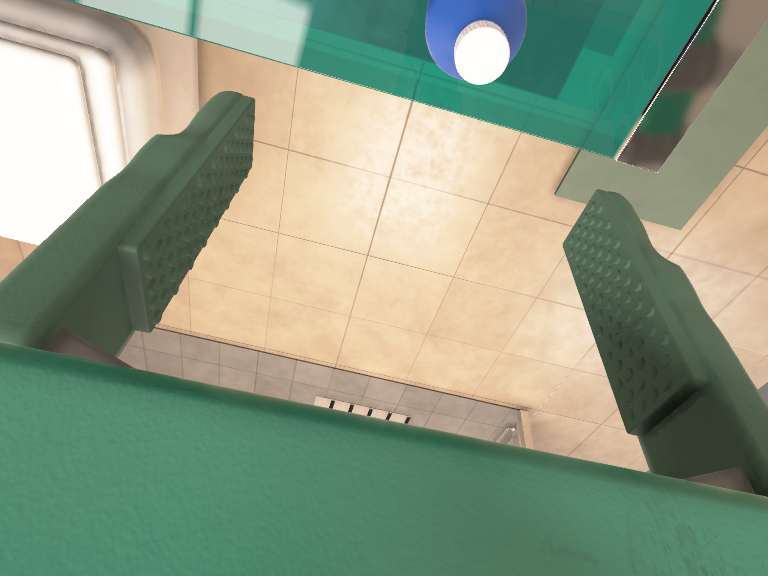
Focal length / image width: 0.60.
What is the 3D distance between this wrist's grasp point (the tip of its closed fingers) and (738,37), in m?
0.44

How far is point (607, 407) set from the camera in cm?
225.0

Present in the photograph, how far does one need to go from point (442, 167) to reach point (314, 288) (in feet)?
2.39

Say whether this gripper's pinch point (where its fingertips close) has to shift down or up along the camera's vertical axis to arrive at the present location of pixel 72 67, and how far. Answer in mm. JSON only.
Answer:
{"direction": "up", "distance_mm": 327}

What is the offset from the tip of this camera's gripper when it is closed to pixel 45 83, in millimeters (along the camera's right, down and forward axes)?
(-577, -308, 640)

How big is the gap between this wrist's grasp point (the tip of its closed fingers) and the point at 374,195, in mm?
1476

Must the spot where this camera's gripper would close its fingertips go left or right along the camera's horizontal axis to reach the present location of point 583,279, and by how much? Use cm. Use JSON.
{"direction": "right", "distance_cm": 4.6}

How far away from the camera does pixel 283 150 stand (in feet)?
4.95

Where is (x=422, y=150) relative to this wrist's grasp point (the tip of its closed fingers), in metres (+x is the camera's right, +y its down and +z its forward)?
(0.109, -0.398, 1.326)

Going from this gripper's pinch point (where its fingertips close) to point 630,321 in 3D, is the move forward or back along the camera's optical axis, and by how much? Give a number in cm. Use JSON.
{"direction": "back", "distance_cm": 3.2}

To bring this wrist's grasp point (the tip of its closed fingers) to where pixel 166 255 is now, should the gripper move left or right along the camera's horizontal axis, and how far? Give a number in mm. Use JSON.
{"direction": "left", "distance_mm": 54}

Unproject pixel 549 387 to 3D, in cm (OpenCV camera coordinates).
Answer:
(77.3, 46.5, 218.8)

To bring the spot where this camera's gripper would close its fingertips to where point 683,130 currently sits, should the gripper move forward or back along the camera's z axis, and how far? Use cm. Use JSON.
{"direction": "forward", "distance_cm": 32.2}

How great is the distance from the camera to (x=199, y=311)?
2050 millimetres

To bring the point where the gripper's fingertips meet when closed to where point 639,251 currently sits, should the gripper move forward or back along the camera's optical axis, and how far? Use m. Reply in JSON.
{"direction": "back", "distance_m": 0.025}

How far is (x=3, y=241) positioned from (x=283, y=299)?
1.13m

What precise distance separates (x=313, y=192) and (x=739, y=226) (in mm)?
1423

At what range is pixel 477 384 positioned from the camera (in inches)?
87.38

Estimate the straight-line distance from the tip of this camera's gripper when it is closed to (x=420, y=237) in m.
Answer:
1.56

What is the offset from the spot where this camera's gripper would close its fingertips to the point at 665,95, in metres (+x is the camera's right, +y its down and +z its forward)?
(0.256, -0.149, 0.302)
